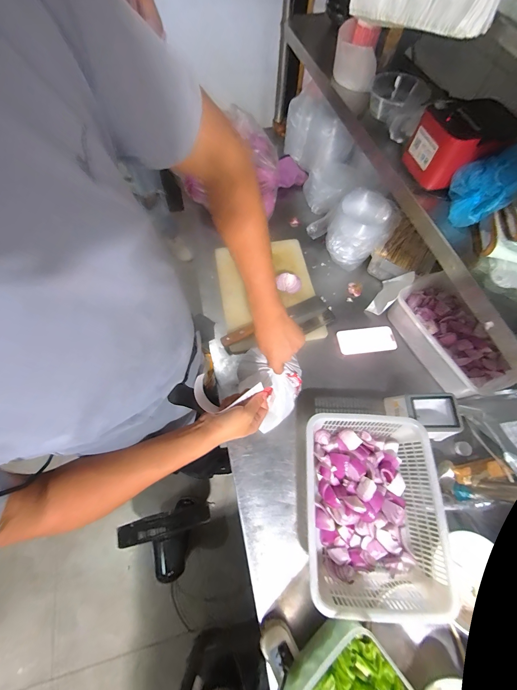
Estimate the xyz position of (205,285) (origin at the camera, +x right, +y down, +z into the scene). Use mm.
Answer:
(-163, -181, 830)

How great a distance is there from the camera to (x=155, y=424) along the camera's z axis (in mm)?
433

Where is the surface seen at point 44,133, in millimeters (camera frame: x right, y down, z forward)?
(-136, -135, 174)

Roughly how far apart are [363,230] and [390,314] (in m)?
0.244

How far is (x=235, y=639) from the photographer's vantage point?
0.879 m

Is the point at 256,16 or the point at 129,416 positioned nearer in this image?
the point at 129,416

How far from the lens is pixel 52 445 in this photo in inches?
10.49

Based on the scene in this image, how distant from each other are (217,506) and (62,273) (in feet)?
4.288

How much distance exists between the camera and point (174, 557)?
0.984 meters

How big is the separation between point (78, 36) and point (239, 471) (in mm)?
673

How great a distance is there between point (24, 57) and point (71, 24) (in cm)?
4.9

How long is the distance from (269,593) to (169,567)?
0.613m

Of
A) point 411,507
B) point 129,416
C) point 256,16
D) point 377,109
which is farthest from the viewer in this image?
point 256,16

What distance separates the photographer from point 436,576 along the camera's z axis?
0.485 meters

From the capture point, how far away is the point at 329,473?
588mm

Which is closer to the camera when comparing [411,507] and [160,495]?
[411,507]

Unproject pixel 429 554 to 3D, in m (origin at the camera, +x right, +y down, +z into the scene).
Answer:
(0.322, 0.394, 0.514)

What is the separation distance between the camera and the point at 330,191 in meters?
0.874

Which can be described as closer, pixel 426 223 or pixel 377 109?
pixel 426 223

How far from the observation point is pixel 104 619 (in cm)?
105.4

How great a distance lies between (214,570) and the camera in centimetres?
109.5

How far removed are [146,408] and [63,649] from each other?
4.470ft

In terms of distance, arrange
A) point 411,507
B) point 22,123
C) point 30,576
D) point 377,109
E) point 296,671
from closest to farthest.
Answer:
point 22,123, point 296,671, point 411,507, point 377,109, point 30,576
